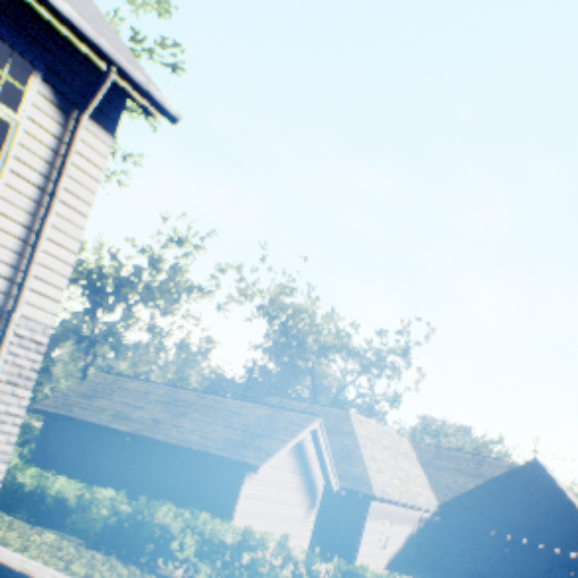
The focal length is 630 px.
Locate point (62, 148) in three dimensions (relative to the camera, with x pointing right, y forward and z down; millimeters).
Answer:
(-2712, 8443, -1595)

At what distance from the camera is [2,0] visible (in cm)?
784

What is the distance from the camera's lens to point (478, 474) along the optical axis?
3826cm

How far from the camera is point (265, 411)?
76.0ft

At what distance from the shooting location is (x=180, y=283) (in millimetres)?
40721

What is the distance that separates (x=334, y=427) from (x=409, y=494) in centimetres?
549

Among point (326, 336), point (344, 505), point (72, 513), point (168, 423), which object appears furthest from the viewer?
point (326, 336)

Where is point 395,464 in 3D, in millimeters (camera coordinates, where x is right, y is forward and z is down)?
(6197, 34850, 10242)

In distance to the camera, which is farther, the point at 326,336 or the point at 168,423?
the point at 326,336

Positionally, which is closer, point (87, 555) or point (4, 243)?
point (4, 243)

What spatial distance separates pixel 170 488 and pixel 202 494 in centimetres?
139

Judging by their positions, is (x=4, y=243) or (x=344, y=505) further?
(x=344, y=505)

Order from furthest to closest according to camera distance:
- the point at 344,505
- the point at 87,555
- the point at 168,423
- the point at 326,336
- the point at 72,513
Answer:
the point at 326,336 > the point at 344,505 > the point at 168,423 > the point at 72,513 > the point at 87,555

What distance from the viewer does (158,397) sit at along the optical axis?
2547cm

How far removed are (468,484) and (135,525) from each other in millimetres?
26155

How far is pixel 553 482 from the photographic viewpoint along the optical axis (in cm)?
3242

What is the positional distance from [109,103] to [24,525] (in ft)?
41.6

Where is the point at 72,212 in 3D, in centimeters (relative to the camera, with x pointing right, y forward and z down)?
(-268, 857, -87)

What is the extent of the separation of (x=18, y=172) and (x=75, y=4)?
8.29 feet

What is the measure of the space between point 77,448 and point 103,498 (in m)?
5.83

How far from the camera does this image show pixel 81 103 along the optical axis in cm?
867

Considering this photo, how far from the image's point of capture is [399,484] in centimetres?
3222

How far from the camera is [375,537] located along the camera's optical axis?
93.0 ft
